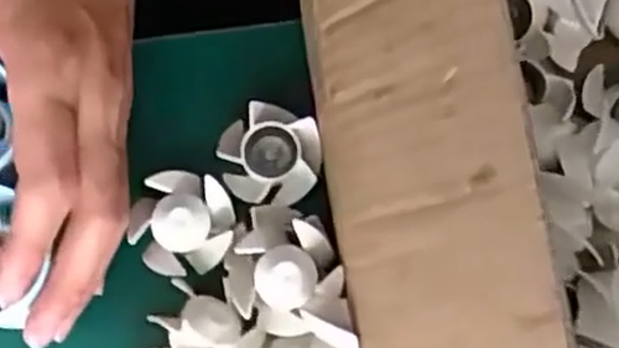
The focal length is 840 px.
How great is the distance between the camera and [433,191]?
281mm

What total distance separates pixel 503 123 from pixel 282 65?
0.14m

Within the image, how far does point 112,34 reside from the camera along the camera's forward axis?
327 mm

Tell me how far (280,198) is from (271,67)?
6.1 cm

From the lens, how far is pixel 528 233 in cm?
25.6

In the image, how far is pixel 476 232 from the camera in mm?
270

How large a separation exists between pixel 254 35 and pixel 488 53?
0.474ft

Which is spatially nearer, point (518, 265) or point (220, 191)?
point (518, 265)

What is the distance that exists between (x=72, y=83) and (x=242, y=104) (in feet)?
0.31

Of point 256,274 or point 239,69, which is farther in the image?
point 239,69

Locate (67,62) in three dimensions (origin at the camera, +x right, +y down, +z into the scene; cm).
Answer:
(-8.7, -4.0, 29.8)

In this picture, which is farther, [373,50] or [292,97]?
[292,97]

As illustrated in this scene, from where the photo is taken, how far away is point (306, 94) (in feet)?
1.23

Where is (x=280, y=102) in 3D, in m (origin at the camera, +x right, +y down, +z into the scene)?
(-0.013, -0.032, 0.377)

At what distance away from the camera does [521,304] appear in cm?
25.6

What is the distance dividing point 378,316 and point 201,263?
94mm

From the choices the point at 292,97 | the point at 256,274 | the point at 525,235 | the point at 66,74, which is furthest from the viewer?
the point at 292,97

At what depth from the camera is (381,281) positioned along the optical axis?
300mm

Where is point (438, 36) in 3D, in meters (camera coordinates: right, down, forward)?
(0.043, -0.045, 0.280)

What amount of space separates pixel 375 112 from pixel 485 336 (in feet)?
0.28

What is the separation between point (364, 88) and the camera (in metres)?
0.30

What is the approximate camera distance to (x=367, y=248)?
30.5 centimetres

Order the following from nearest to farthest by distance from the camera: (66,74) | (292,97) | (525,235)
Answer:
(525,235)
(66,74)
(292,97)
